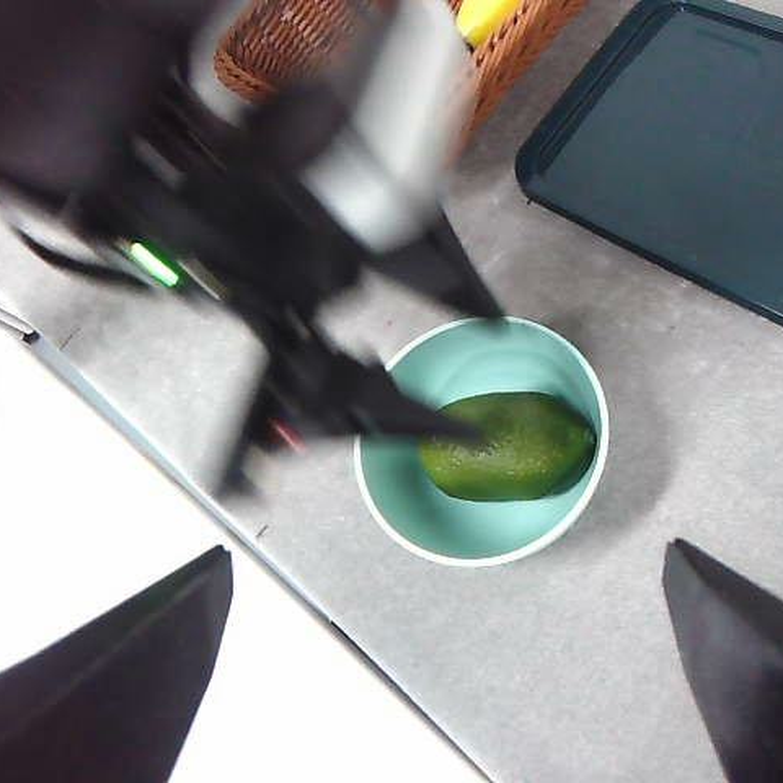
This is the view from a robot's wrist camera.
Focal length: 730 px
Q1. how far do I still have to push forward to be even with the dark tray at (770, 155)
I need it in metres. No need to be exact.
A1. 0.31 m

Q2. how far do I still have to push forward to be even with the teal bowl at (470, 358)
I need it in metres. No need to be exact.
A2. 0.25 m

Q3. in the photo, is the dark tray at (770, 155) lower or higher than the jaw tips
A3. higher

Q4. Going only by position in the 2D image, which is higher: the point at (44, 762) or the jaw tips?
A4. the jaw tips

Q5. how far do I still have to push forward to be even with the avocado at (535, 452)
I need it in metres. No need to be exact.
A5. 0.19 m

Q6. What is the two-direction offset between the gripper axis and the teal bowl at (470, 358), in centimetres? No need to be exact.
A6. 1 cm to the right, 5 cm down

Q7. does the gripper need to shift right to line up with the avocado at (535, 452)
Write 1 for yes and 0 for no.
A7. 1

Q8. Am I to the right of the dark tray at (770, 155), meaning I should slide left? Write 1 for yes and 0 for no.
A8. 0

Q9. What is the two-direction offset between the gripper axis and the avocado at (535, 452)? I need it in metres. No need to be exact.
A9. 0.04 m to the right, 0.07 m down

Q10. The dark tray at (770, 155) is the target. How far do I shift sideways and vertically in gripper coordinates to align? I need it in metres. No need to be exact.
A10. 0.17 m to the right, 0.05 m up

